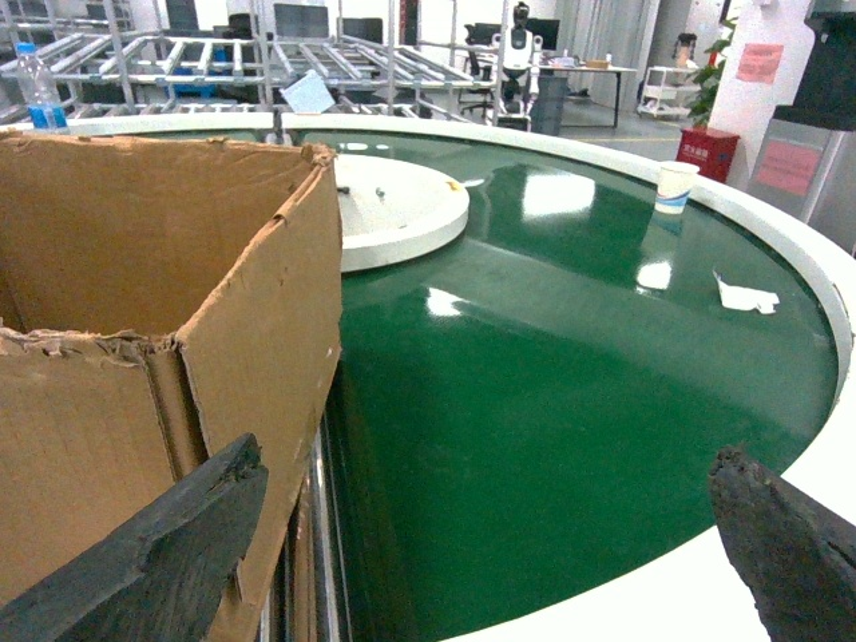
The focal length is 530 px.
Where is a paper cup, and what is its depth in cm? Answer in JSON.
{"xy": [676, 185], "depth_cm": 99.8}
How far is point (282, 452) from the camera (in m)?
0.314
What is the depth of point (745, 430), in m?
0.480
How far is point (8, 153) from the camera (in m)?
0.432
